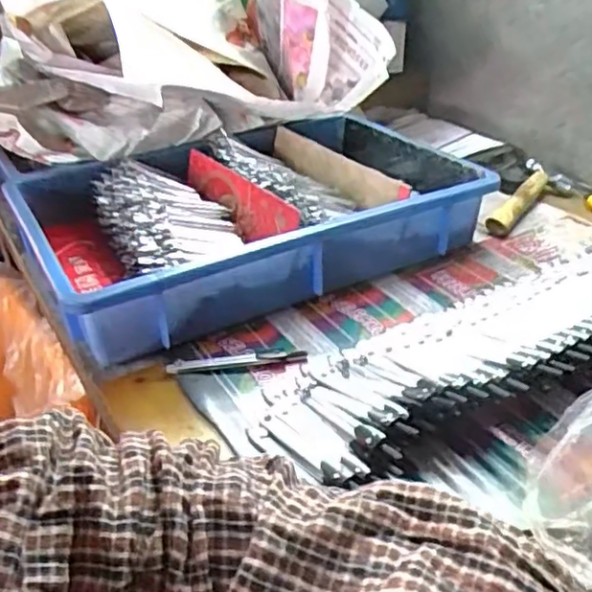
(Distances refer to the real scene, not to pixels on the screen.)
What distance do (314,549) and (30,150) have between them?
24.54 inches

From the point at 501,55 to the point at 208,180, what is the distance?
429 millimetres

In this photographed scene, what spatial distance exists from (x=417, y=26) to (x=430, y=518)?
79.2 centimetres

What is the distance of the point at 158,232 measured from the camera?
0.613 meters

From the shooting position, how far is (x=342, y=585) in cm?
24.2

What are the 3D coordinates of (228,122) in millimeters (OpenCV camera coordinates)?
(-80, -206, 775)

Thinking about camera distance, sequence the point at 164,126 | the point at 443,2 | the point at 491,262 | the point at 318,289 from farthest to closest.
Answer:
the point at 443,2
the point at 164,126
the point at 491,262
the point at 318,289

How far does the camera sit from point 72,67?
0.687 metres

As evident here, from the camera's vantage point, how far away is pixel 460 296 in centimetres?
60.9

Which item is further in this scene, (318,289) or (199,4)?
(199,4)

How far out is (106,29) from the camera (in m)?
0.676

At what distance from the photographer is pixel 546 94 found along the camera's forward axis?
0.786m

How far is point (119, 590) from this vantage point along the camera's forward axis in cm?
24.1

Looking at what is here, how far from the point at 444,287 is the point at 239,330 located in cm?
19.9

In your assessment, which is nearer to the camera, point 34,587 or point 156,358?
point 34,587

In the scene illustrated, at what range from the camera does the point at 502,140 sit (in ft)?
2.877

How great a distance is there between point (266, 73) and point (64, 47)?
0.797 feet

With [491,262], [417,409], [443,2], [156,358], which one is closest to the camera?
[417,409]

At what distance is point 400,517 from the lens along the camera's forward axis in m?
0.259

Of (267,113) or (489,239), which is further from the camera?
(267,113)

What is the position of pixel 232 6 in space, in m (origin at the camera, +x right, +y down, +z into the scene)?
(-0.087, -0.394, 0.890)

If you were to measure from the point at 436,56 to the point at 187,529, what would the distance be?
2.767 ft

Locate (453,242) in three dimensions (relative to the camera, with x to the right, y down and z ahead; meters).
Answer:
(0.159, -0.054, 0.662)
